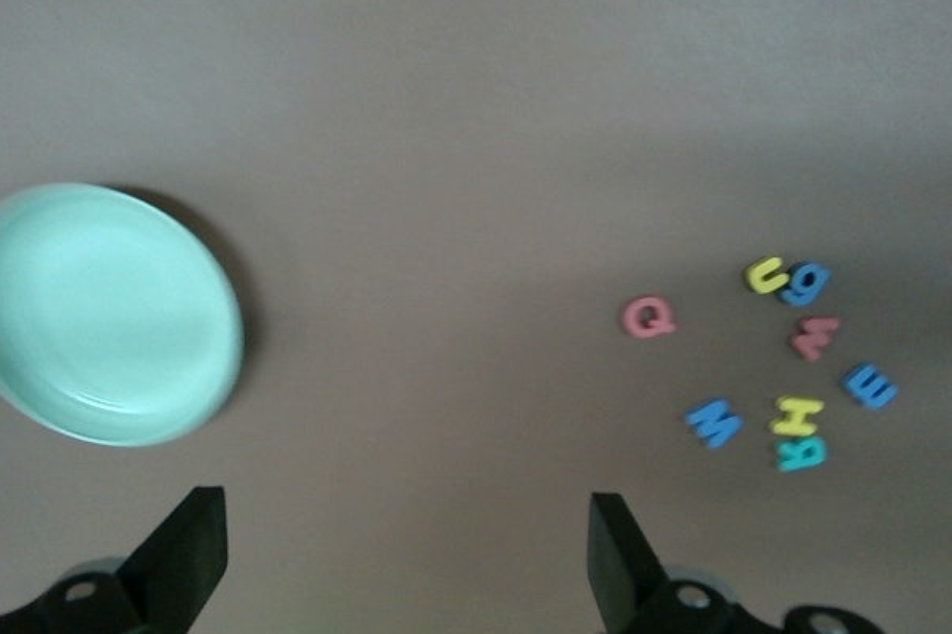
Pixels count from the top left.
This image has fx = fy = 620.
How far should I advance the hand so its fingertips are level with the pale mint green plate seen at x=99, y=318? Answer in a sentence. The forward offset of the pale mint green plate from the gripper's fingertips along the gripper's axis is 30.3 cm.
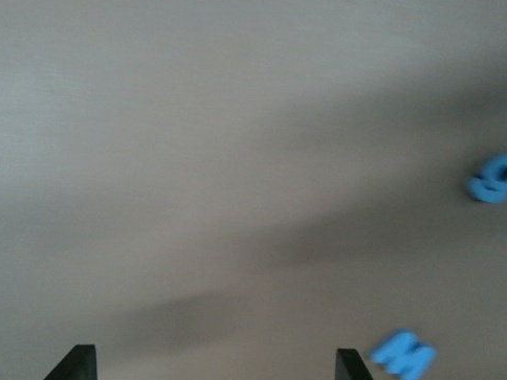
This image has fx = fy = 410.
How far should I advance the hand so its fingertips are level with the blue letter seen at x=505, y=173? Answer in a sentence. The forward offset of the blue letter seen at x=505, y=173 from the gripper's fingertips along the gripper's axis is 10.1 cm.
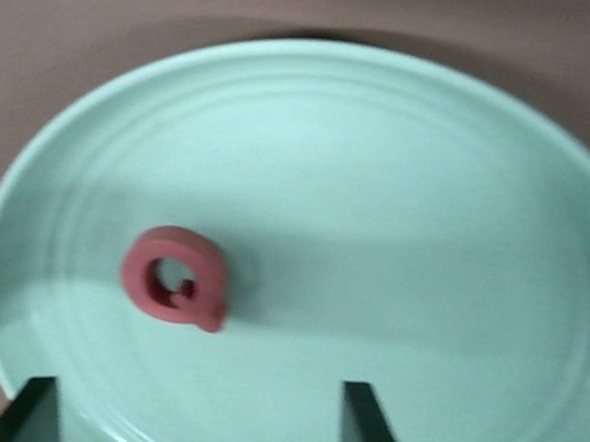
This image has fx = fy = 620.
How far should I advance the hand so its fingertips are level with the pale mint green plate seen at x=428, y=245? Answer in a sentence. The forward offset of the pale mint green plate from the gripper's fingertips along the gripper's axis is 2.1 cm.
